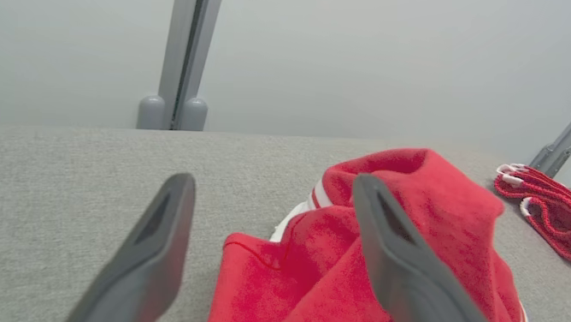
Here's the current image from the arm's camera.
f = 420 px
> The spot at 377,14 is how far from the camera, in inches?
27.4 inches
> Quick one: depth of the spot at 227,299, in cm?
19.8 centimetres
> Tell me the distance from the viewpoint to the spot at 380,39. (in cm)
73.2 centimetres
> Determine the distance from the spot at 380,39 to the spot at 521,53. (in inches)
14.4 inches
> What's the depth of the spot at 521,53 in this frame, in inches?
34.7 inches
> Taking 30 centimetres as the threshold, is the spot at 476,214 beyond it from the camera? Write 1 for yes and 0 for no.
0
